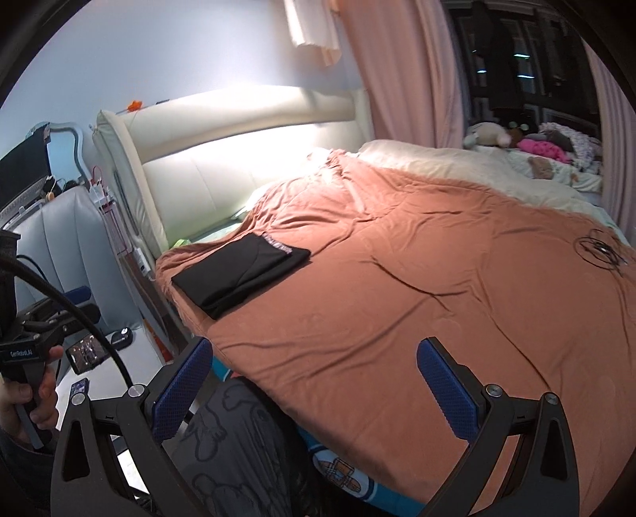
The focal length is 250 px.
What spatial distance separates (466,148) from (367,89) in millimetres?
768

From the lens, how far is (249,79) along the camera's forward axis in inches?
48.50

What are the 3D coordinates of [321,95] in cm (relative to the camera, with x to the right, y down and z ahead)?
(5.7, -123.6, 148.8)

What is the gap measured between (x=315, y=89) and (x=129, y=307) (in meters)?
1.776

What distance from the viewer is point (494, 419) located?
1.86 inches

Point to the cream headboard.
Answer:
(247, 159)

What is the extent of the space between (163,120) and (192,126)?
0.165 m

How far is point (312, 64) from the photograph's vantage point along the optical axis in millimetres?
1415

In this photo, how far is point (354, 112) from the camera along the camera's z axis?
1473 mm

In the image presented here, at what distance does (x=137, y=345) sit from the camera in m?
0.512

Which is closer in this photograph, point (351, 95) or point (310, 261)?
point (310, 261)

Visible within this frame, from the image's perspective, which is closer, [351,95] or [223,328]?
[223,328]

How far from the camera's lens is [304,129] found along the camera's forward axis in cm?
153.0

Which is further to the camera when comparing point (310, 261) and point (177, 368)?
point (310, 261)

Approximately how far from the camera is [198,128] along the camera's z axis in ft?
3.500

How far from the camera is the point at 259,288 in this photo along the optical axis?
0.571m

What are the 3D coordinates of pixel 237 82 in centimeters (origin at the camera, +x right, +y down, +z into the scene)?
(-47.8, -115.2, 118.5)

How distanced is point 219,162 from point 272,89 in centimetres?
67.6

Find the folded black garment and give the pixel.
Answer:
(239,273)
